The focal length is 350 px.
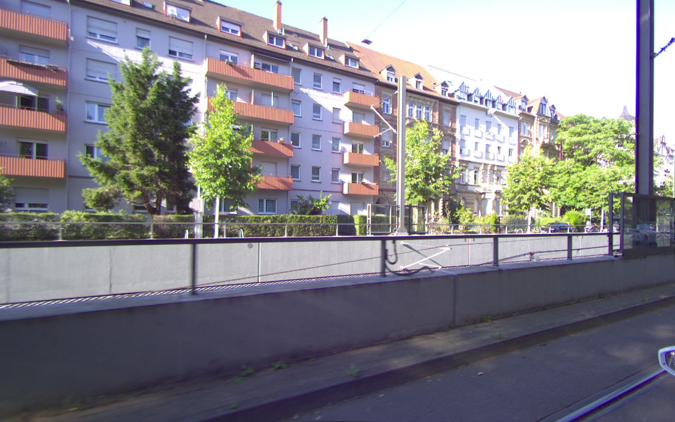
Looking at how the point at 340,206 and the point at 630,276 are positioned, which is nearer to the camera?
the point at 630,276

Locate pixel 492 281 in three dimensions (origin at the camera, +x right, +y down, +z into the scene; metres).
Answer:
(2.06, 0.89, 4.69)

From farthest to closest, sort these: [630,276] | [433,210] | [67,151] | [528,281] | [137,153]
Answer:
[433,210] > [67,151] > [137,153] > [630,276] > [528,281]

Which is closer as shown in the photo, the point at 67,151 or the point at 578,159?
the point at 67,151

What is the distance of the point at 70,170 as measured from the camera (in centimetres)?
2358

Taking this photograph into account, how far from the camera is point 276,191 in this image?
102 feet

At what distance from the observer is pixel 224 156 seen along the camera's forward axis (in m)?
18.4

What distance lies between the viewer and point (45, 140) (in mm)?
22928

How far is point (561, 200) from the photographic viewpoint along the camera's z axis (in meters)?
53.3

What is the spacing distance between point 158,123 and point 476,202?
124 ft

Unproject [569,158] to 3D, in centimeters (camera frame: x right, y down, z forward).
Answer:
(3179, -740, 4802)

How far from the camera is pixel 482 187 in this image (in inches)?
1763

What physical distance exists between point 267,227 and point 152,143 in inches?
346

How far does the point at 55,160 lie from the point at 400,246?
2290 centimetres

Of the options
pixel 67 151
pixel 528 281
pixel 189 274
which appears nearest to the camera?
pixel 528 281

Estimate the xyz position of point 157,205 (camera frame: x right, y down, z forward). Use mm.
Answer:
(-12400, -549, 23474)

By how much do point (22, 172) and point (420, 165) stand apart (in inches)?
1072

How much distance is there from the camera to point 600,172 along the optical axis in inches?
1650

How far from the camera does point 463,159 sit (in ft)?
143

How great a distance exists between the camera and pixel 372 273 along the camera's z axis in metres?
13.5

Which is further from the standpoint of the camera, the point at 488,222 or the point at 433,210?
the point at 433,210

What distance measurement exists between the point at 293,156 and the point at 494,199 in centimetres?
2741

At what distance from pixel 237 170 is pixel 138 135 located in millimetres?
8643
